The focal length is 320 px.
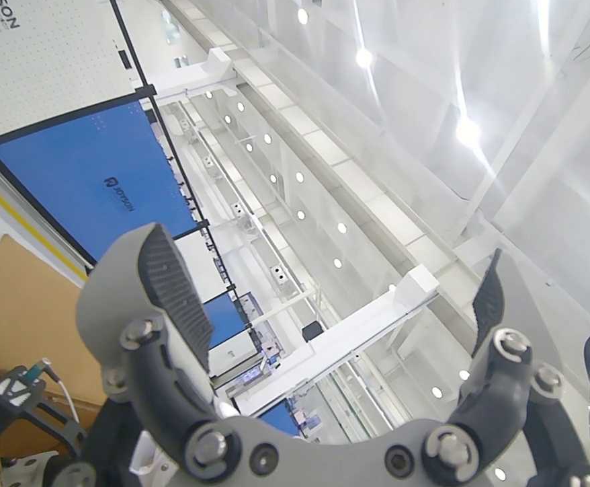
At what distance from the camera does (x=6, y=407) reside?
27.0 centimetres

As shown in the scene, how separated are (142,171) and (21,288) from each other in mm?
2441

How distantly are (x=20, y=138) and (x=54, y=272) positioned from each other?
2.240 meters

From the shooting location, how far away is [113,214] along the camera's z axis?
2701 millimetres

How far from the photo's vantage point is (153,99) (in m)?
2.199

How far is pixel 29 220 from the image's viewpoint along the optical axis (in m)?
2.336

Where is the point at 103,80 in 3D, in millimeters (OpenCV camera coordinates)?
(-1164, -986, 1985)

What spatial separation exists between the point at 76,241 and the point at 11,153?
2.810ft

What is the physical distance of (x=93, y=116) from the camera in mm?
2108

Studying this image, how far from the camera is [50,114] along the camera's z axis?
198.8cm

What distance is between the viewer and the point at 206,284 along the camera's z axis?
396.9 cm

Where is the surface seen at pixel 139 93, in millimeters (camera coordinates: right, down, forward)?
(-1011, -976, 2129)

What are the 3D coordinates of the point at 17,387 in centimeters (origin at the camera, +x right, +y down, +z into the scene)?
(-24.6, 12.8, 29.8)

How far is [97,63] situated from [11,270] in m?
2.108

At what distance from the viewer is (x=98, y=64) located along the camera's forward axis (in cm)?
191.1

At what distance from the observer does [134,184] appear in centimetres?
259.2

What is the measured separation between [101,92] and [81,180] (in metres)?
0.675
